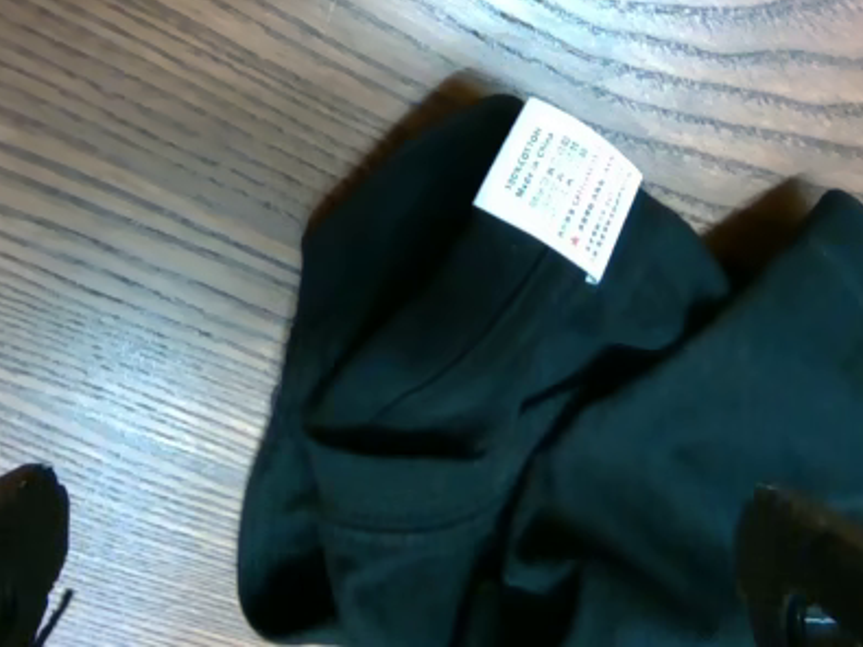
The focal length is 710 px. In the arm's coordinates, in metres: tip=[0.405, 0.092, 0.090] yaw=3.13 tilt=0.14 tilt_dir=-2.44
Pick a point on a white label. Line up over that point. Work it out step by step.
White label: pixel (560, 189)
Spot straight below the gripper: (366, 258)
Offset right in the picture ≈ 0.046 m
Offset up in the picture ≈ 0.021 m
Picture right, in the arm's axes = (cos(yaw), sin(yaw)) = (cos(3.13), sin(3.13)) = (-1.000, 0.012)
Picture up, in the arm's axes = (-sin(yaw), cos(yaw)) = (-0.012, -1.000)
Move = offset right × picture right + offset up × picture up = 0.046 × (-1.000, 0.012) + 0.021 × (-0.012, -1.000) = (-0.046, -0.020) m
Goal = tip + move = (0.405, 0.092) + (-0.046, -0.020) = (0.359, 0.072) m
Distance to move = √((-0.046)² + (-0.020)²) = 0.050 m
Lined up before moving (within 0.02 m)? 0.050 ≥ 0.02, so no
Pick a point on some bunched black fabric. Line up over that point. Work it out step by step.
Bunched black fabric: pixel (623, 431)
Spot straight below the gripper: (366, 258)
Offset right in the picture ≈ 0.073 m
Offset up in the picture ≈ -0.052 m
Picture right, in the arm's axes = (cos(yaw), sin(yaw)) = (cos(3.13), sin(3.13)) = (-1.000, 0.012)
Picture up, in the arm's axes = (-sin(yaw), cos(yaw)) = (-0.012, -1.000)
Move = offset right × picture right + offset up × picture up = 0.073 × (-1.000, 0.012) + (-0.052) × (-0.012, -1.000) = (-0.072, 0.053) m
Goal = tip + move = (0.405, 0.092) + (-0.072, 0.053) = (0.333, 0.145) m
Distance to move = √((-0.072)² + 0.053²) = 0.089 m
Lined up before moving (within 0.02 m)? 0.089 ≥ 0.02, so no
